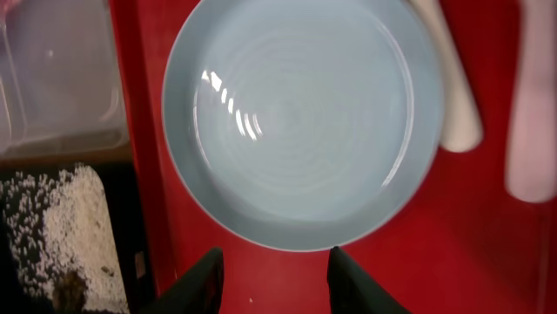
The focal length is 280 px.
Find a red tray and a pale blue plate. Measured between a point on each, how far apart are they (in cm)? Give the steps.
Red tray: pixel (457, 257), depth ~ 17.4 cm
Pale blue plate: pixel (302, 94), depth ~ 19.0 cm
Offset in the image plane ~ 14.1 cm
Depth offset = 19.0 - 17.4 = 1.6 cm
Total distance = sqrt(offset in the image plane**2 + depth offset**2) = sqrt(14.1**2 + 1.6**2) = 14.2 cm
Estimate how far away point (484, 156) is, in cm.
16.1
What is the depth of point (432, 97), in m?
0.161
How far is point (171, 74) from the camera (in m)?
0.211
